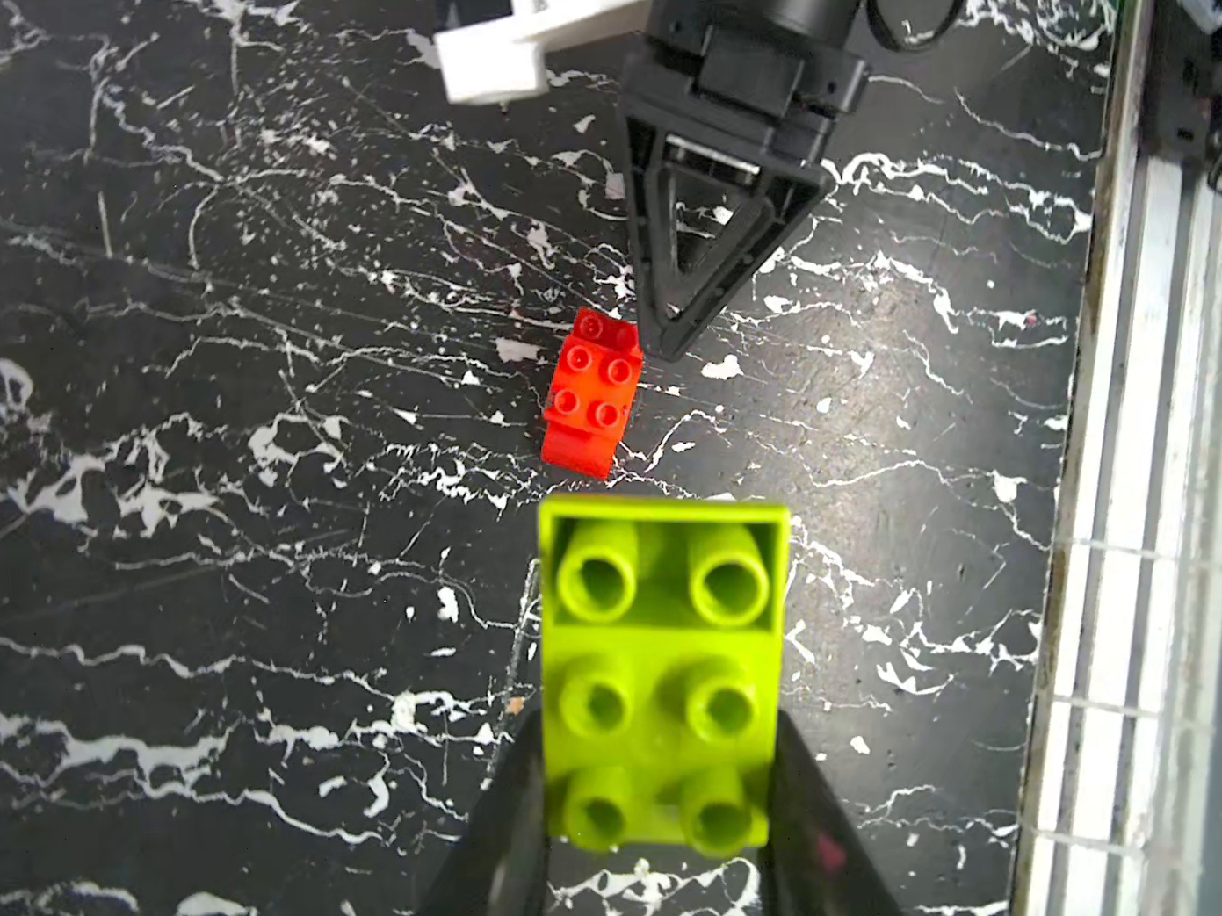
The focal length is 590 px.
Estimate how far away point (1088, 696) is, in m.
0.302
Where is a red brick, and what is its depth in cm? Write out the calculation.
Location: (593, 392)
Opposite edges: (570, 469), (614, 319)
Size in the image = sqrt((614 - 570)^2 + (469 - 319)^2) = 156 px
Physical size ≈ 6.6 cm
Distance = focal length * physical size / size in the image = 590 * 6.6 / 156 = 25.0 cm
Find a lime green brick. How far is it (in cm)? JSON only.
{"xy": [661, 671], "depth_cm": 8.1}
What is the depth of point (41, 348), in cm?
25.7
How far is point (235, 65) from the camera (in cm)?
27.6
